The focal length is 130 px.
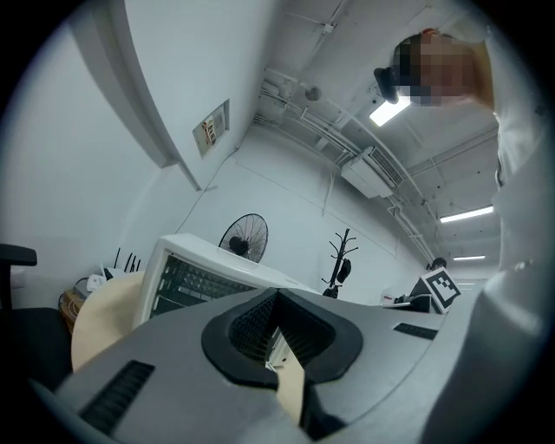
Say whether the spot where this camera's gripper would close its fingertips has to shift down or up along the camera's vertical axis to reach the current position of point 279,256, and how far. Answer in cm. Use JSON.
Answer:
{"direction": "down", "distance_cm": 45.7}

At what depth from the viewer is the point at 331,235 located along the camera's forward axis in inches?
84.28

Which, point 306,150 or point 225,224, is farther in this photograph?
point 306,150

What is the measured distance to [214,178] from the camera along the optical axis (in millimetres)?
1728

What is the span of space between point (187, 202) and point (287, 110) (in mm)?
2027

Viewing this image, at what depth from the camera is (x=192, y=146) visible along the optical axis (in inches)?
37.91

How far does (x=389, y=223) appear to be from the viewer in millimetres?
2721

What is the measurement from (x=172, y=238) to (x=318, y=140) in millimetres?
2591

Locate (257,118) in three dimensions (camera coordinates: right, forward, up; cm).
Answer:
(-36.5, 194.5, 180.3)

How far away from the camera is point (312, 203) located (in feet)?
7.030

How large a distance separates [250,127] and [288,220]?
70.92 inches

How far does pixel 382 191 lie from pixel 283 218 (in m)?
1.933

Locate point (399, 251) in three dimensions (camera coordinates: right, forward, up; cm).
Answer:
(320.3, 269.9, -83.4)

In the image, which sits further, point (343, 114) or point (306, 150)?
point (306, 150)

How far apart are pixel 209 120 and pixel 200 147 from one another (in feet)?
0.970

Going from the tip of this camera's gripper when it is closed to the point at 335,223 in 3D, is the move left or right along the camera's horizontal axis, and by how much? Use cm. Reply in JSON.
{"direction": "right", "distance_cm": 98.8}

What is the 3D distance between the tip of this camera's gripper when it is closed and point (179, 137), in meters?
1.207

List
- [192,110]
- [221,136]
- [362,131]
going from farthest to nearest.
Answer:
[362,131] → [221,136] → [192,110]

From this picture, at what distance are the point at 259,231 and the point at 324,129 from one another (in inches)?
75.93

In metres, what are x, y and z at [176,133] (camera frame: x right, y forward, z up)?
(-0.744, 0.703, 0.632)

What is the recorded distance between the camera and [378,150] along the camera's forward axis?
160.5 cm

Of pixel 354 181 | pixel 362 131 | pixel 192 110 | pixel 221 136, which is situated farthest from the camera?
pixel 354 181

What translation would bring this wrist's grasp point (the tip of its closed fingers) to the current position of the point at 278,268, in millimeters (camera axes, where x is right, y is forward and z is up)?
(-7, 1685, -628)

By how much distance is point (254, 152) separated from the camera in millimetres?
1999

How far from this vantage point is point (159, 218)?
3.434 feet

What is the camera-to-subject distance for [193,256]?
21.0 centimetres

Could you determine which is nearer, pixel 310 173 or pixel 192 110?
pixel 192 110
